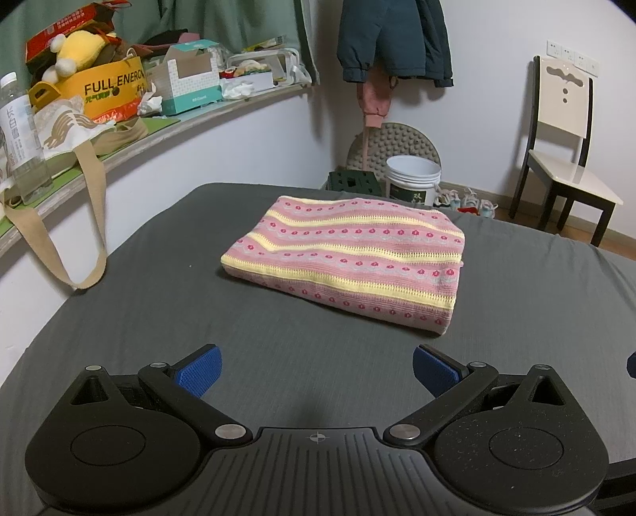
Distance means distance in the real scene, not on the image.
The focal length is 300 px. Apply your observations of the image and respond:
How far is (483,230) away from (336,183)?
0.766 m

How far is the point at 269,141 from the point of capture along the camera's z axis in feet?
2.805

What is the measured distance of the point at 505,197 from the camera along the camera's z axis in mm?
1350

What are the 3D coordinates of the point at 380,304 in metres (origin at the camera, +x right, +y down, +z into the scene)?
(0.061, 0.027, 0.281)

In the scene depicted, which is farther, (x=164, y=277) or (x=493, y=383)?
(x=164, y=277)

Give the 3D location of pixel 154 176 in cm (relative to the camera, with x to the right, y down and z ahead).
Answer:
(-30.4, -18.7, 47.5)

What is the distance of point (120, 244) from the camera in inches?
17.08

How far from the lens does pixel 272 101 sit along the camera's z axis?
804mm

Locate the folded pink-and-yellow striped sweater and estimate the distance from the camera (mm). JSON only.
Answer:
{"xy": [350, 258], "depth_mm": 312}

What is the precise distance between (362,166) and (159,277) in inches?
46.78

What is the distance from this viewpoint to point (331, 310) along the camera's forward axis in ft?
1.029

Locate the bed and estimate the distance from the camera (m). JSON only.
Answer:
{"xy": [159, 318], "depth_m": 0.307}

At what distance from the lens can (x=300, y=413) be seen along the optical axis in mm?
229

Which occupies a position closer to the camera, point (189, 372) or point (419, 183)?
point (189, 372)

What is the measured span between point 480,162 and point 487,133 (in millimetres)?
165

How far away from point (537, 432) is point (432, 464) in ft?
0.096

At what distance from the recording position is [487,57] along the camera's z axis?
932 millimetres

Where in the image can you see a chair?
(563, 109)

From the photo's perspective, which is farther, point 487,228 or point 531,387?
point 487,228

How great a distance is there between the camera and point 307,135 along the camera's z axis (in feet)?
3.705
